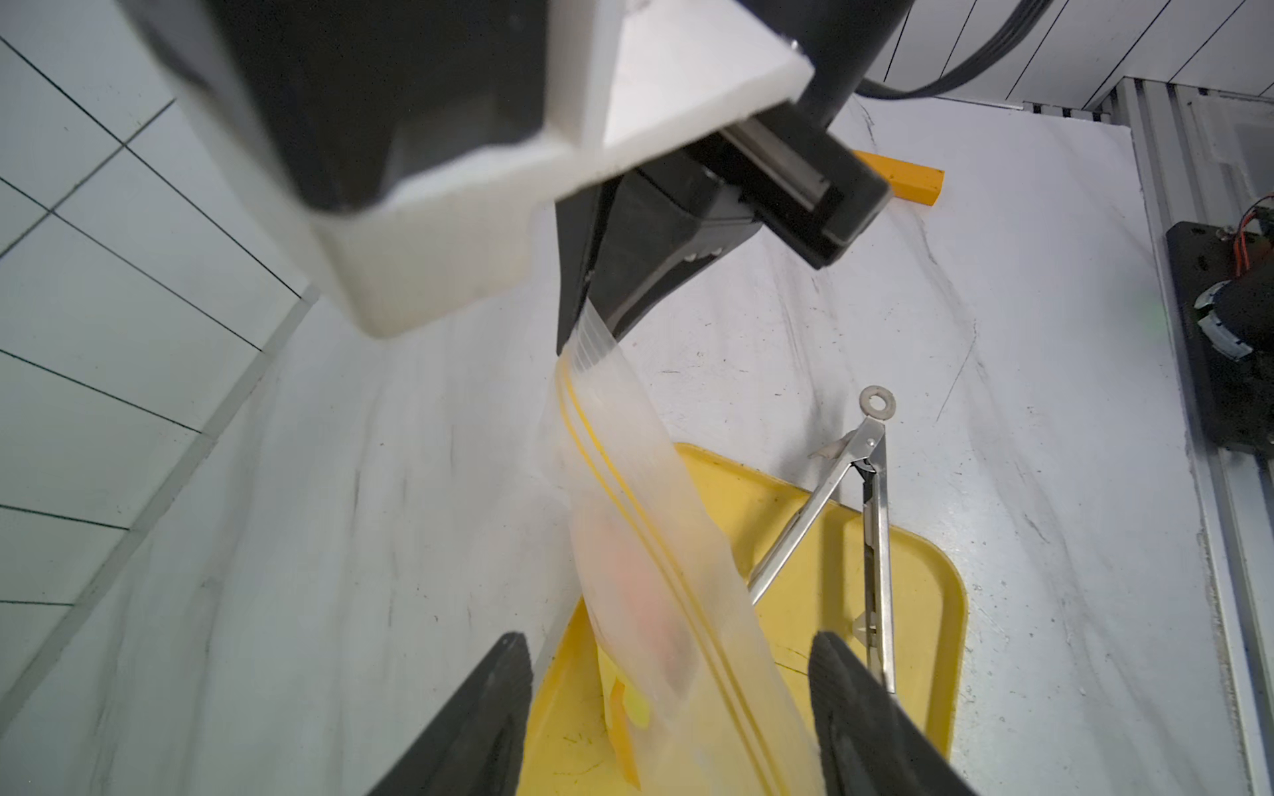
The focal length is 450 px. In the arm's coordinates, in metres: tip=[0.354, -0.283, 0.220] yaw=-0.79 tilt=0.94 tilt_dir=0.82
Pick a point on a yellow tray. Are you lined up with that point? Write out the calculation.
Yellow tray: at (811, 601)
Spot straight below the gripper: (677, 648)
Offset right in the picture ≈ 0.086 m
Offset up in the picture ≈ 0.024 m
Picture right, in the arm's axes = (cos(yaw), sin(yaw)) = (cos(-0.79), sin(-0.79)) = (0.704, -0.710)
Picture up, in the arm's axes = (-sin(yaw), cos(yaw)) = (0.710, 0.704)
Move = offset right × picture right + offset up × picture up = 0.086 × (0.704, -0.710) + 0.024 × (0.710, 0.704) = (0.078, -0.044) m
Goal = tip + move = (0.354, -0.283) + (0.078, -0.044) = (0.432, -0.327) m
Distance to move = √(0.078² + (-0.044)²) = 0.090 m
Lined up (within 0.02 m)? 0.090 ≥ 0.02, so no
